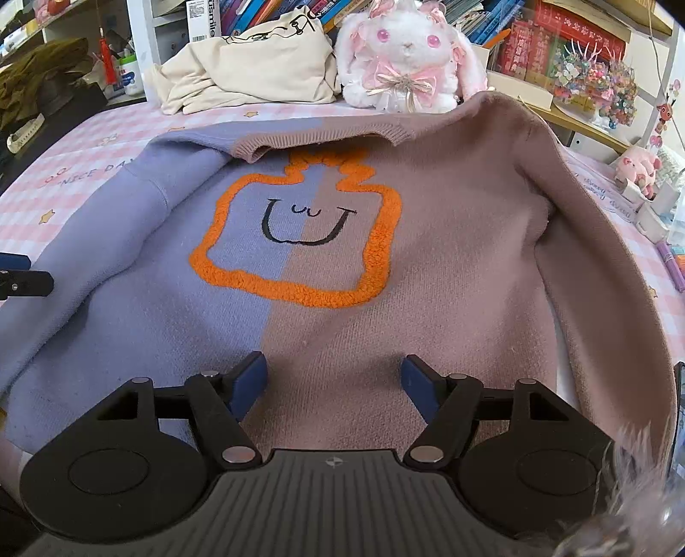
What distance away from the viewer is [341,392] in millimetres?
149

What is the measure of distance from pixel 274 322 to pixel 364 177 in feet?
0.507

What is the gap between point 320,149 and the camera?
0.953 feet

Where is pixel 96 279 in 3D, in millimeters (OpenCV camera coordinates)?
(-168, -5, 184)

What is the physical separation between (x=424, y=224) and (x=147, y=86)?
579 millimetres

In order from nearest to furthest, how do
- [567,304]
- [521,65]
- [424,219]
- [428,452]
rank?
[428,452] < [567,304] < [424,219] < [521,65]

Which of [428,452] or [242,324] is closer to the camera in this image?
[428,452]

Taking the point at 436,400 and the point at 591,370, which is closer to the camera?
the point at 436,400

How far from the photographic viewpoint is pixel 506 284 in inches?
7.24

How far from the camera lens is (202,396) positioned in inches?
3.09

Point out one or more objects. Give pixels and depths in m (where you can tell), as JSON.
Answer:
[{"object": "small pink plush", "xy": [638, 167]}, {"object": "knit sweater", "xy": [385, 300], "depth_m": 0.181}]

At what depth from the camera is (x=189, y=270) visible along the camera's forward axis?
0.198 m

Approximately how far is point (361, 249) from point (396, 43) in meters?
0.293

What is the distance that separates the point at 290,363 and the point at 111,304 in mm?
129

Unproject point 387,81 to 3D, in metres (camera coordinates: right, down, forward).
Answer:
(0.072, -0.262, 0.346)

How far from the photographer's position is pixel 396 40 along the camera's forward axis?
0.299m

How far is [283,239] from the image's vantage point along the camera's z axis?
21.4 cm

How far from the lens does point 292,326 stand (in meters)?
0.173
